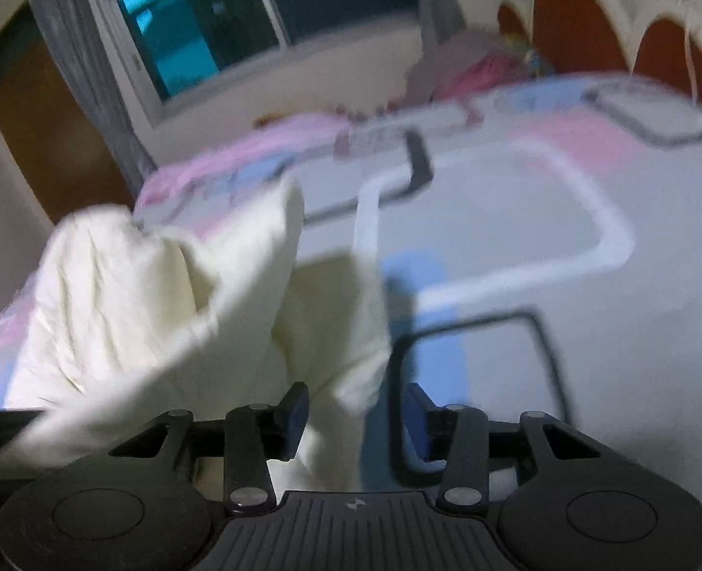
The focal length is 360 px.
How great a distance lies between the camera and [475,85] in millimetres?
1135

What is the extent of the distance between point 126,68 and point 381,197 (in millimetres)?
2105

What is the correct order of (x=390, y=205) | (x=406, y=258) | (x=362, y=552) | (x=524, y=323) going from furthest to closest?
1. (x=390, y=205)
2. (x=406, y=258)
3. (x=524, y=323)
4. (x=362, y=552)

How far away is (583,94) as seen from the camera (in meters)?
0.497

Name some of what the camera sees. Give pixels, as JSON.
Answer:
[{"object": "garment", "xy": [171, 318]}]

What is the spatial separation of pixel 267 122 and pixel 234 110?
37.2 cm

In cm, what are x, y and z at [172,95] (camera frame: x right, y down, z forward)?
(-103.6, -111.3, 173.4)

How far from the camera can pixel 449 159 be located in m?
0.440

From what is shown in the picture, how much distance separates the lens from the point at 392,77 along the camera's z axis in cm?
170.7

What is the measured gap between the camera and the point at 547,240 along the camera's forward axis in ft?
0.923

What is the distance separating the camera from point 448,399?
21.1cm

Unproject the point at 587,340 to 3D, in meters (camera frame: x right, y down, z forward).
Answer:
(0.157, 0.035, 0.203)

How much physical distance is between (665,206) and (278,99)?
1.890 m

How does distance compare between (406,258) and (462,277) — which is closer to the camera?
(462,277)

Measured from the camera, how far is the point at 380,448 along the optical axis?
0.646 feet

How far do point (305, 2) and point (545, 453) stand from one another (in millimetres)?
2097

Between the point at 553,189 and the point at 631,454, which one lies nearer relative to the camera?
the point at 631,454

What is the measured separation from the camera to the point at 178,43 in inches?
61.12
